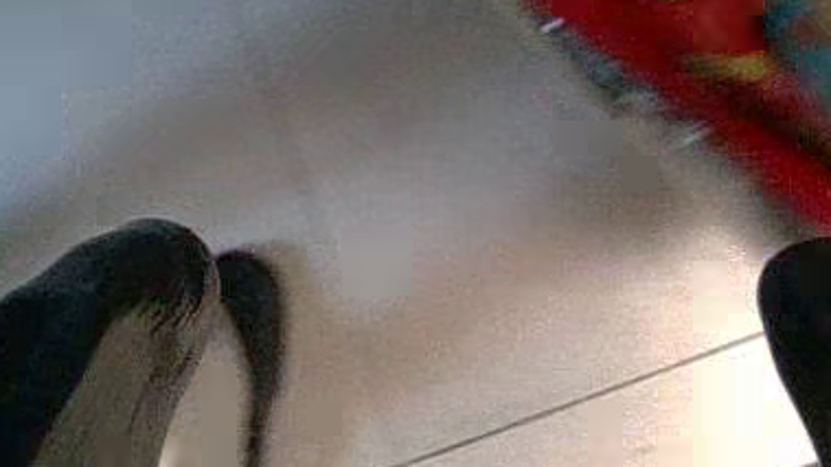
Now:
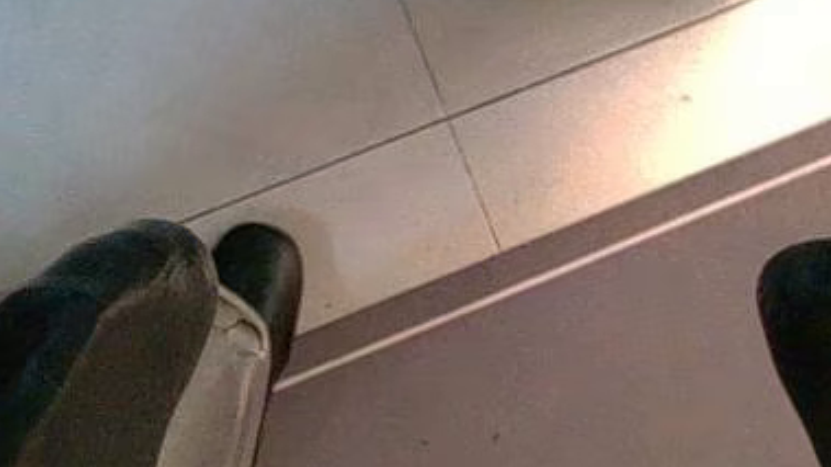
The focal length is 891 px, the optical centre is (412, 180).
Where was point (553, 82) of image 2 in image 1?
[512, 430]
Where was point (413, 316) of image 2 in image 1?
out of view
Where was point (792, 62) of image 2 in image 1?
[758, 416]
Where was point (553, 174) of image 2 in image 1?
out of view
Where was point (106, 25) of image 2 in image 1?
hidden
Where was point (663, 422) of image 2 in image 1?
out of view
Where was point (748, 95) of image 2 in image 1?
[711, 449]
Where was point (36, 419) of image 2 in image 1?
on the gripper
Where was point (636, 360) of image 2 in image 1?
out of view
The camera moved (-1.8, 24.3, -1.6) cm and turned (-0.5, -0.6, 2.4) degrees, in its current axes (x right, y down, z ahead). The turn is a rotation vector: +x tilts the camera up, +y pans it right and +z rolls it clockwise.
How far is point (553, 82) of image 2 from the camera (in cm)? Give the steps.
Same point in image 1: (512, 430)
Lens distortion: small
Corrected for the turn = (512, 430) rotated by (0.5, 0.6, -2.4) degrees = (531, 417)
Parallax in y = 417 - 82 = 335 px
Pixels from centre = 417 - 180 = 237 px
Depth = (focal length · move down - pixels from centre · move ahead) / parallax = (891 · 24.3 - 237 · (-1.6)) / 335 = (21651.3 - (-379.2)) / 335 = 22030.5 / 335 = 65.8 cm
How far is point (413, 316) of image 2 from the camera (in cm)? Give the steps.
Same point in image 1: out of view, so can't triangulate
Depth by eye ≈ 63.6 cm
